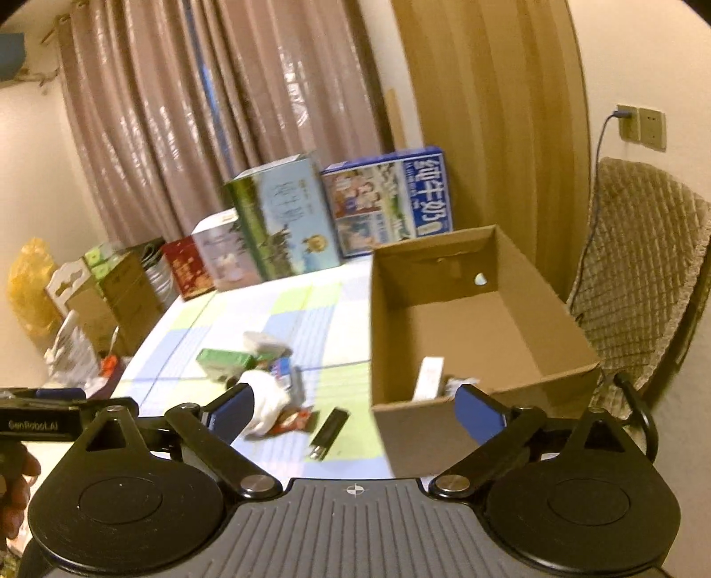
In this image, the depth of the cardboard box at (445, 427) is roughly 0.27 m.
The distance from the camera to the spot at (485, 165) comes out to 0.75 m.
The Euclidean distance from the spot at (505, 325) to the cardboard box at (445, 427) measures 0.28 m.
From the look of it, the spot at (288, 256) is 0.78 m from the camera.
